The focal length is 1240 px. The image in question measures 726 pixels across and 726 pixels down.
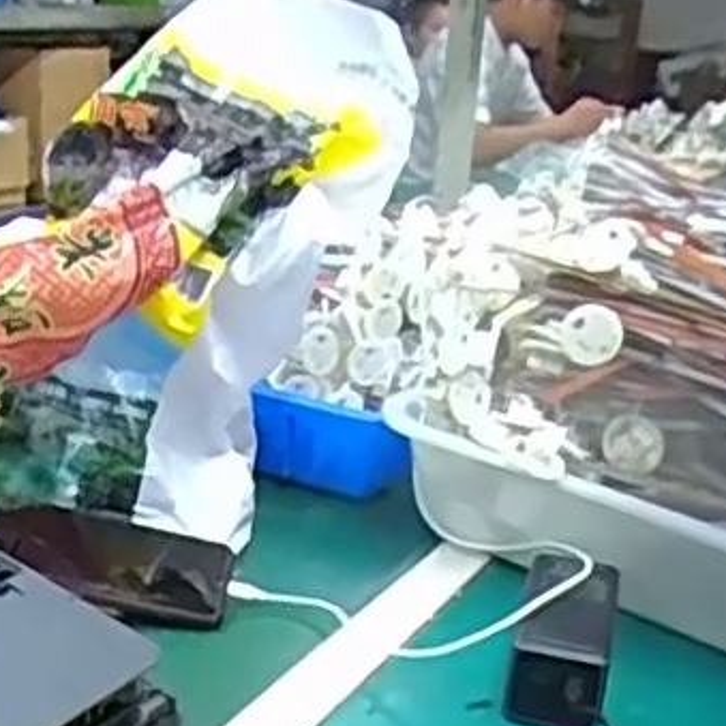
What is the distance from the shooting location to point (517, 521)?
0.85 metres

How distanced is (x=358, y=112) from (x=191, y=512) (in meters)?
0.30

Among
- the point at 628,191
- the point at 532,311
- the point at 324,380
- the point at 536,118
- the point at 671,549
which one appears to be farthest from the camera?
the point at 536,118

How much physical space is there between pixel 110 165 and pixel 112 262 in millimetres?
111

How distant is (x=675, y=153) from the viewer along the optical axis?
2.67 m

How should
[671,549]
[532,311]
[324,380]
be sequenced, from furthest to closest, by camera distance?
[324,380], [532,311], [671,549]

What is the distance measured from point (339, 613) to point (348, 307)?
0.34 metres

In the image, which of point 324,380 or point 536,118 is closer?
point 324,380

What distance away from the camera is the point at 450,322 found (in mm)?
860

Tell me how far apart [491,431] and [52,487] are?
0.979 ft

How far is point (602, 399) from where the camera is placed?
81.7 cm

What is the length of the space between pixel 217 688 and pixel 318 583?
0.330ft

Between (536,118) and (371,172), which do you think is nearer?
(371,172)

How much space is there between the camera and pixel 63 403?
32.71 inches

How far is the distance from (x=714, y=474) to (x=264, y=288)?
0.31 m

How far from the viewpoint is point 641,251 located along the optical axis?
34.70 inches

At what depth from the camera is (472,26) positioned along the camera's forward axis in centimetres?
166.8

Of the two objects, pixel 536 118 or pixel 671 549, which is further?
pixel 536 118

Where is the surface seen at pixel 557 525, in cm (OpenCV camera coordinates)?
(12.7, 10.7, 81.8)

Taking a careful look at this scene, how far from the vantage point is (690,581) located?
2.526 feet

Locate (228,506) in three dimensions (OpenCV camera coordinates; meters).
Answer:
(-0.096, 0.102, 0.875)

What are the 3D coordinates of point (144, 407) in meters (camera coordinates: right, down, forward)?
(-0.152, 0.031, 0.854)

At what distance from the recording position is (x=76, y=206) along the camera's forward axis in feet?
2.95
